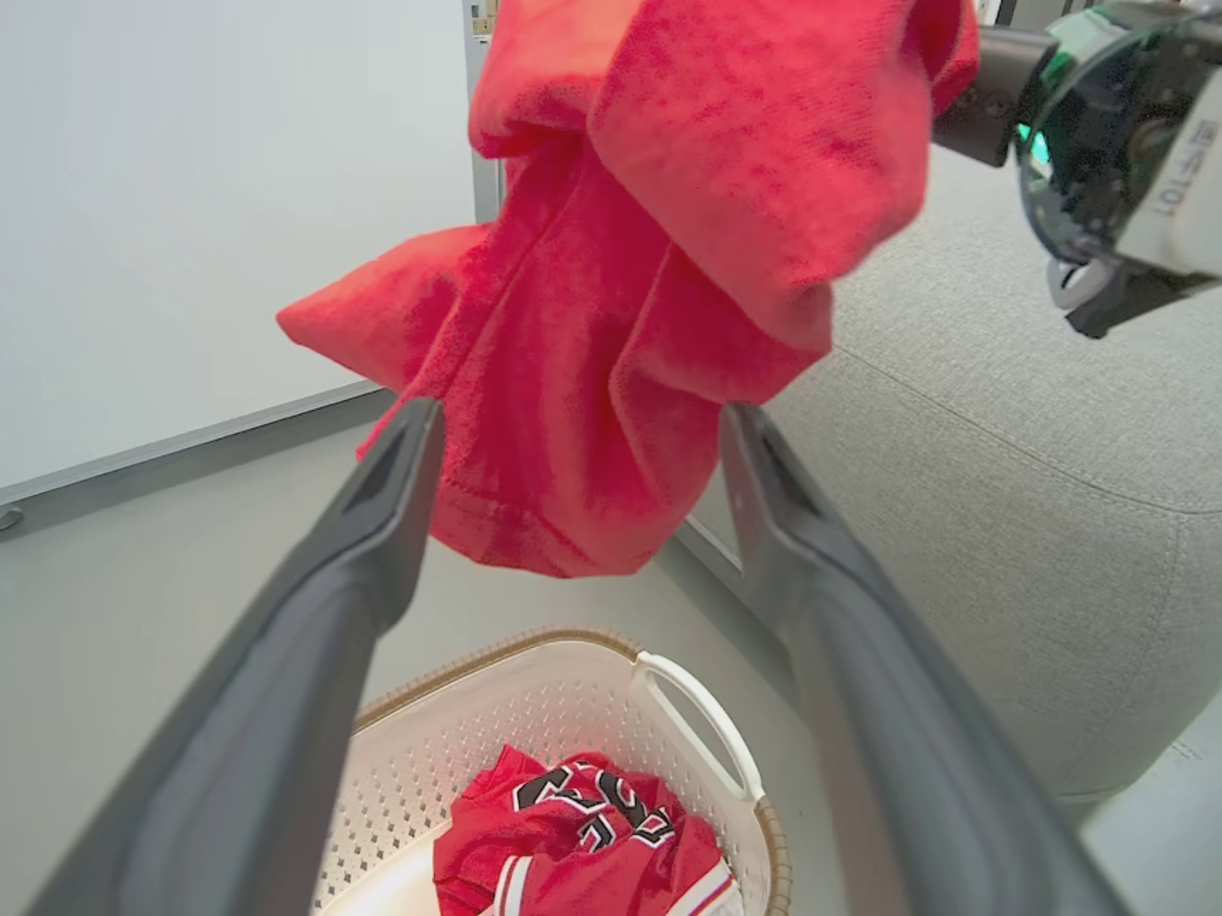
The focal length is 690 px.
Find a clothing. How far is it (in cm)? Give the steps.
Pixel: (576, 842)
Opposite edges: (447, 832), (712, 832)
Size in the image = 712 − 447 = 265 px
Real size ≈ 17.4 cm
Depth = focal length × real size ÷ size in the image = 690 × 17.4 ÷ 265 = 45.3 cm
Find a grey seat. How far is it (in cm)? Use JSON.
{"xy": [1092, 491], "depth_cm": 37.1}
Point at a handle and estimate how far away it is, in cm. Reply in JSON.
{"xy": [657, 668], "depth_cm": 44.8}
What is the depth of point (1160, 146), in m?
0.107
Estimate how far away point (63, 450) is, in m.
0.715
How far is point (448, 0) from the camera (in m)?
0.729
